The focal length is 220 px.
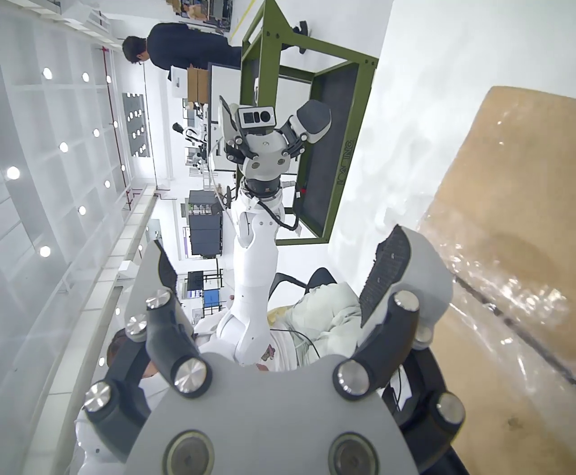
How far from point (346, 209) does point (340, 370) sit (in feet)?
1.596

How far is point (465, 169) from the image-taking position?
13.7 centimetres

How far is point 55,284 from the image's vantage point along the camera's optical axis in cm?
419.1

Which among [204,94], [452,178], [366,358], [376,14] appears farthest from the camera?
[204,94]

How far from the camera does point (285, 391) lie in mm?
55

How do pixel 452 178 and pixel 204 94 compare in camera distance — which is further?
pixel 204 94

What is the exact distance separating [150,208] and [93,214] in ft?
4.798

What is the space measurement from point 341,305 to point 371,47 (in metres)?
1.399

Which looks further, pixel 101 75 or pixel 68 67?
pixel 101 75

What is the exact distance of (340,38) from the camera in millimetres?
1394

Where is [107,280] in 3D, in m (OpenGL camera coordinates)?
(-4.760, -1.341, -5.575)

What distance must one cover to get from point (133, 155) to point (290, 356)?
7461 mm

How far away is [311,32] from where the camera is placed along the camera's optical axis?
173.0 centimetres

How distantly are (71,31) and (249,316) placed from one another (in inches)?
290.23

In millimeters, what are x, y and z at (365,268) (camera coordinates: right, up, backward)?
(180, -84, -471)

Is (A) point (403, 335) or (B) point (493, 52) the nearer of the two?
(A) point (403, 335)

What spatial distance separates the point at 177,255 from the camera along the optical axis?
21.418 feet

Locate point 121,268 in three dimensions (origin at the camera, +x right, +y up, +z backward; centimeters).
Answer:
(-453.7, -106.2, -582.3)

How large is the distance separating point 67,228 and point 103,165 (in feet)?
6.878

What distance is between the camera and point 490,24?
0.218 meters

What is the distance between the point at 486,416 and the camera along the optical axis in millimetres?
130

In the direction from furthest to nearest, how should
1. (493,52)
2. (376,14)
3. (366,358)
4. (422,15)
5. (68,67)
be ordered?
1. (68,67)
2. (376,14)
3. (422,15)
4. (493,52)
5. (366,358)

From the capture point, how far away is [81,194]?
16.074 feet
